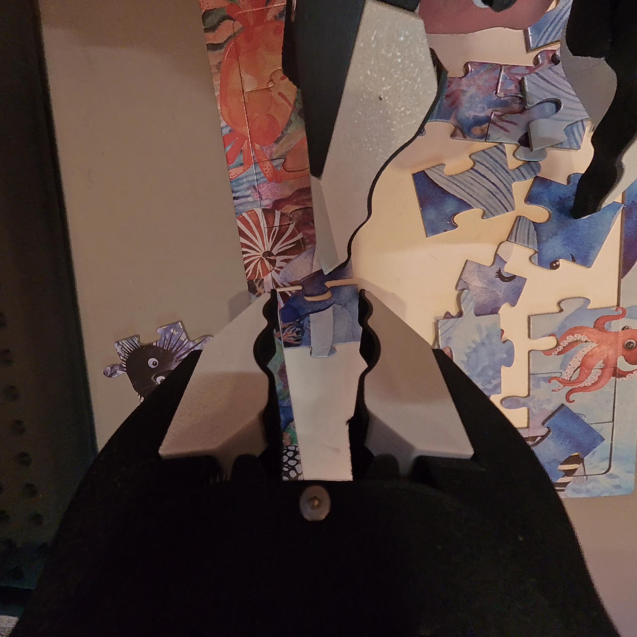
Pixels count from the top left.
A string stretched from the point at (255, 321) to the dark perforated panel at (21, 344) would measure 0.153 m.
The distance of the point at (488, 186) from the point at (156, 317) is about 0.204 m.
Of the two, the point at (255, 321) and the point at (156, 317), the farther is the point at (156, 317).
The dark perforated panel at (21, 344) appears at a camera distance of 0.153 m.
